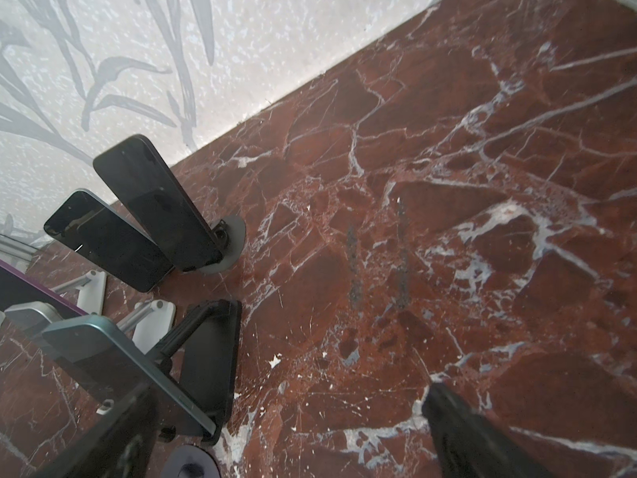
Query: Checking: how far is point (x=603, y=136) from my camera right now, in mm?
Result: Close to 243 mm.
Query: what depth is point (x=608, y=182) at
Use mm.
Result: 228 mm or so.
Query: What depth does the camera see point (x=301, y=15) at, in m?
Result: Roughly 0.413 m.
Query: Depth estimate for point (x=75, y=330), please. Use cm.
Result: Somewhere near 16.0 cm.
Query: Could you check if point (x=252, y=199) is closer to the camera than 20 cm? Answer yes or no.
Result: no
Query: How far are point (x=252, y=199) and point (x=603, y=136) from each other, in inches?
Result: Just about 13.7 in.
